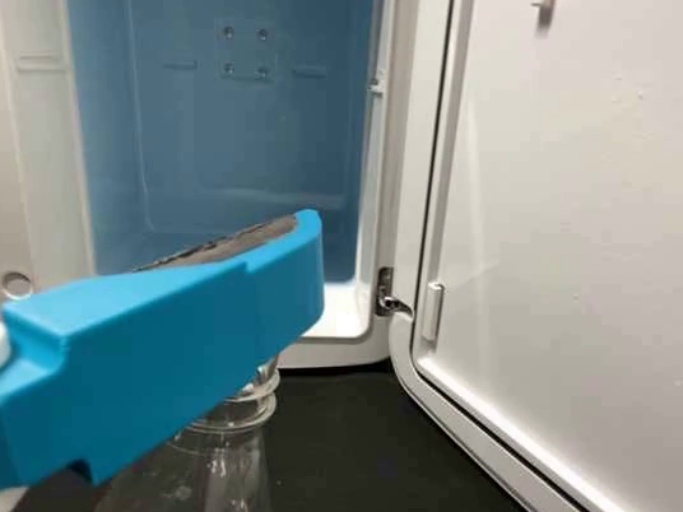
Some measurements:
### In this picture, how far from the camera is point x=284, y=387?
Point x=284, y=387 sits about 27.6 cm away.

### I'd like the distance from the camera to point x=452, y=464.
Its depth is about 24.6 cm.

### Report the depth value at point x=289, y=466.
Around 23.7 cm.

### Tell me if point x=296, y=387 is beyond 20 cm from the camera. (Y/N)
Y

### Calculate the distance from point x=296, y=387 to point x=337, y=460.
Close to 4.6 cm.

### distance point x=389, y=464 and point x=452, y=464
Approximately 2.9 cm.

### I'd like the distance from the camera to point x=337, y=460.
It's roughly 24.3 cm from the lens.

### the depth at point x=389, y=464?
Roughly 24.4 cm from the viewpoint.

